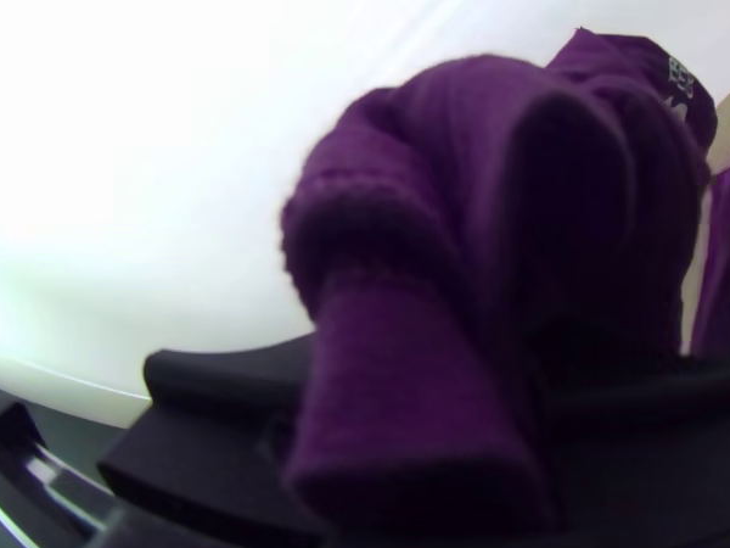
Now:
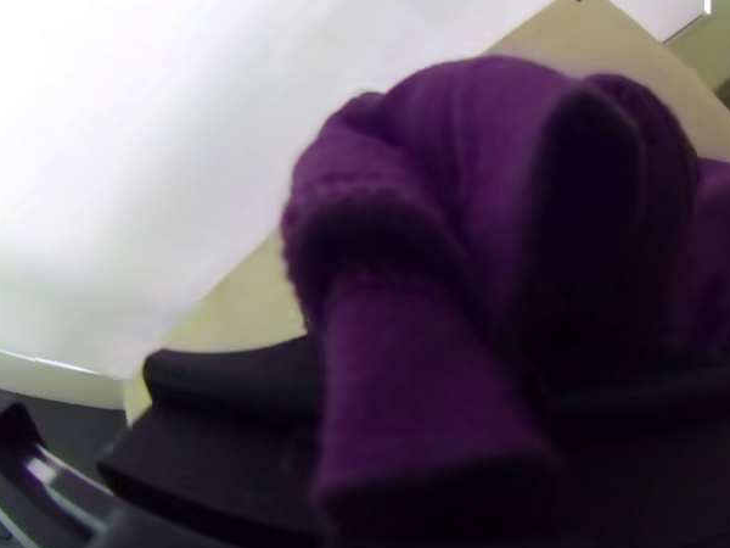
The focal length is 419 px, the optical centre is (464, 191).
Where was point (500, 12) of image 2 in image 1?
[725, 35]
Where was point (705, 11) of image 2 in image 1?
out of view
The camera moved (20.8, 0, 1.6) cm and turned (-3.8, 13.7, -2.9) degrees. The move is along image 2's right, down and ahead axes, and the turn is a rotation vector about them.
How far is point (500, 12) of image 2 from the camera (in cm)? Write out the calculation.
Same point in image 1: (725, 35)
Lens distortion: too large to triangulate
Estimated depth ≈ 51.4 cm
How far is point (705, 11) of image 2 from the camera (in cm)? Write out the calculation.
Same point in image 1: out of view, so can't triangulate
Estimated depth ≈ 68.1 cm
